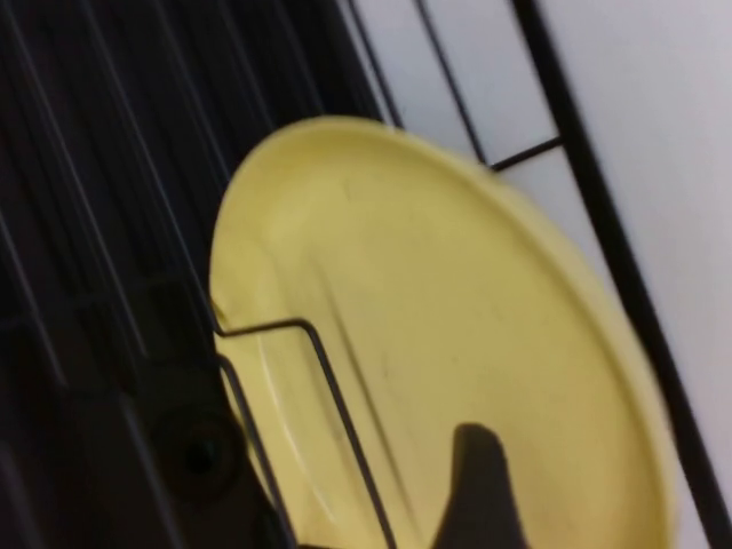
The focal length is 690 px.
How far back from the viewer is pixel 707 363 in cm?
28.4

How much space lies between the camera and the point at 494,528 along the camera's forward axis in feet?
0.27

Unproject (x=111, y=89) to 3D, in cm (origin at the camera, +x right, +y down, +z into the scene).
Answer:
(-11.5, -9.1, 32.8)

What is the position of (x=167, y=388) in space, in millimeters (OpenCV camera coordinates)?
(-85, 47, 310)

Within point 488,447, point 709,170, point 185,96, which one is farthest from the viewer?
point 185,96

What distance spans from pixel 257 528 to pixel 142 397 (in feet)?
0.27

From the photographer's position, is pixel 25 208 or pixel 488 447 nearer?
pixel 488 447

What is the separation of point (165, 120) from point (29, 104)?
6.0 cm

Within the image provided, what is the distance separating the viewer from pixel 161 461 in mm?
305

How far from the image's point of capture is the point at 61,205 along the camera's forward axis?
1.004 feet

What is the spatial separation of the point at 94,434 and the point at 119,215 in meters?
0.10

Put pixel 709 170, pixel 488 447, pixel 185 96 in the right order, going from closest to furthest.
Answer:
pixel 488 447
pixel 709 170
pixel 185 96

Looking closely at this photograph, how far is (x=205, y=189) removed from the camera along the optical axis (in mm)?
342

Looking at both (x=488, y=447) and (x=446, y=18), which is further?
(x=446, y=18)

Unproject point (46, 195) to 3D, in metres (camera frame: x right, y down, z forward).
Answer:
(-0.135, -0.038, 0.304)

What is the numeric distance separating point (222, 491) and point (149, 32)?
0.734ft

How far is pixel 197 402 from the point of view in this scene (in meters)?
0.32

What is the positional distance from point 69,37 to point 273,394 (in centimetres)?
19.0

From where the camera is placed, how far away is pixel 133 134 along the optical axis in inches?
12.96

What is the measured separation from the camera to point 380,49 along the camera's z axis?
0.36 m

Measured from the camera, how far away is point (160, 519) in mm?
299

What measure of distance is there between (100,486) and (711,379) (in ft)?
0.84

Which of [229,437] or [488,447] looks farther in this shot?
[229,437]
